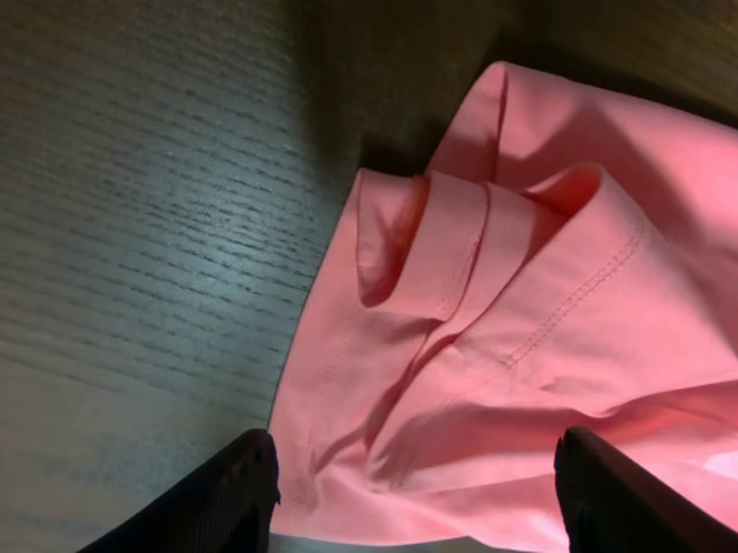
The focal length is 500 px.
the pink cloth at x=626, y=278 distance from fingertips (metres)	0.09
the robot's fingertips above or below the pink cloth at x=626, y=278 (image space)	below
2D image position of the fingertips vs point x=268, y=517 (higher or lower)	higher
